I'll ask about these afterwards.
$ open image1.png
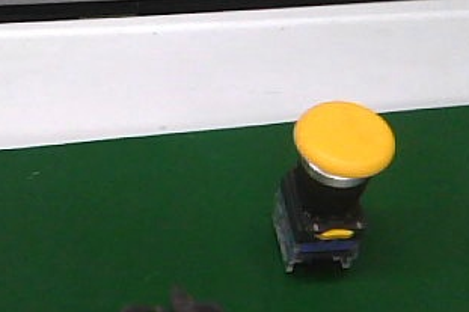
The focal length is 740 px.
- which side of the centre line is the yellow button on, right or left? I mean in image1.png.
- Right
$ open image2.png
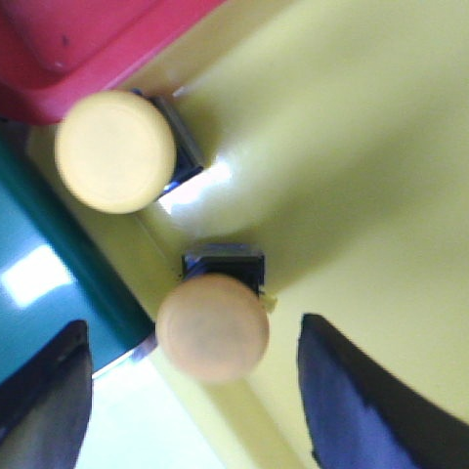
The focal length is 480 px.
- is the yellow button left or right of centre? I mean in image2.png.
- Left
